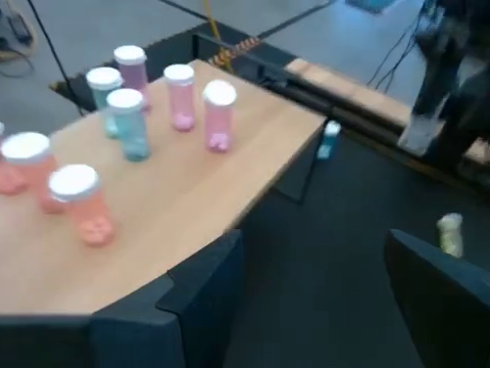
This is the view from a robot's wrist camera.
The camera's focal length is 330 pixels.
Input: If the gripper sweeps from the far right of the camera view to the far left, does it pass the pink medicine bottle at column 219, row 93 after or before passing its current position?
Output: After
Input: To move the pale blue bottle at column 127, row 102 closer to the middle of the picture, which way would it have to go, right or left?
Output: Right
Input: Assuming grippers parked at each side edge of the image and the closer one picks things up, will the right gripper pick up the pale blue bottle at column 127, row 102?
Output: No
